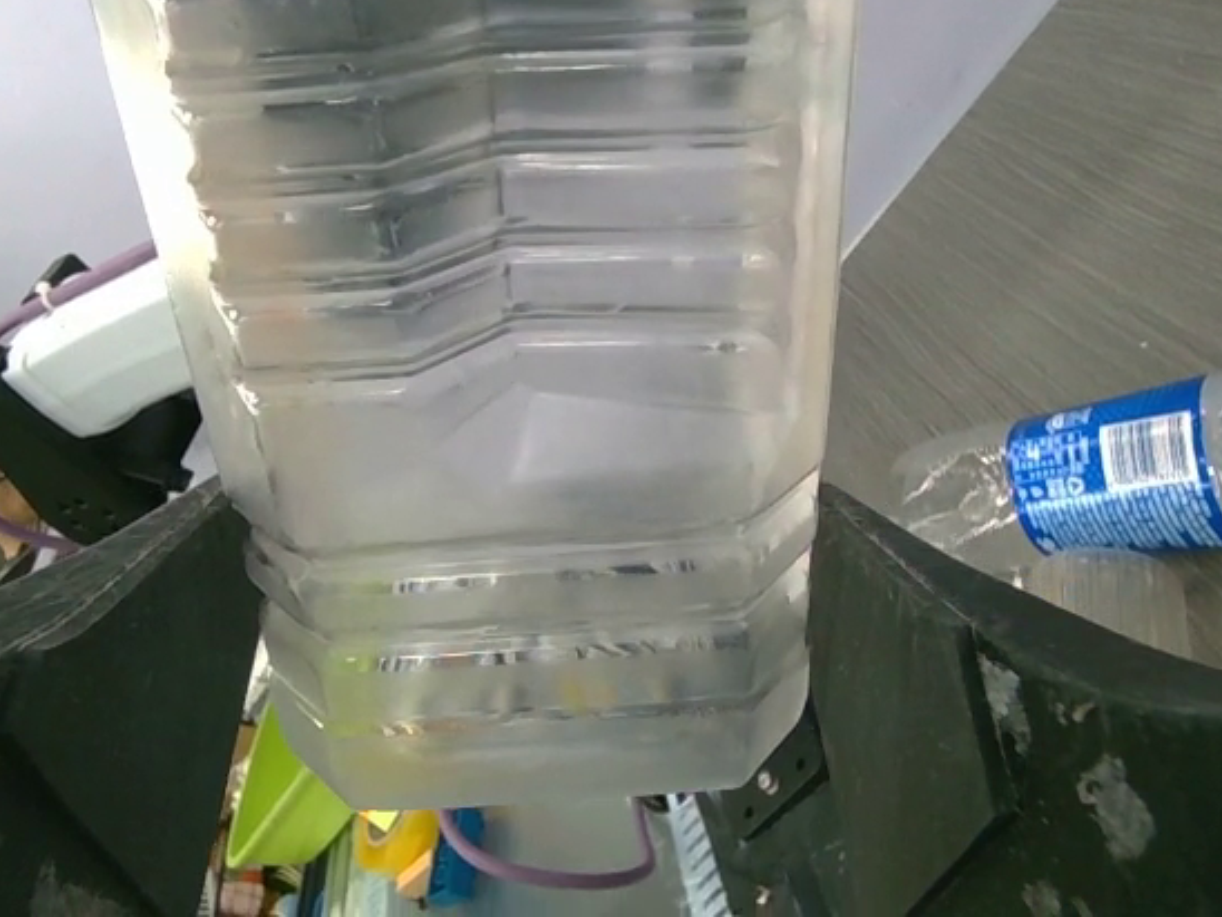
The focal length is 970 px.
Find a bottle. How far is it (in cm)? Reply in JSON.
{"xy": [478, 56], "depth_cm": 10.1}
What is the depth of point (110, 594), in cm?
9.3
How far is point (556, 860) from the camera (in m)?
0.64
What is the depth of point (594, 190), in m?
0.11
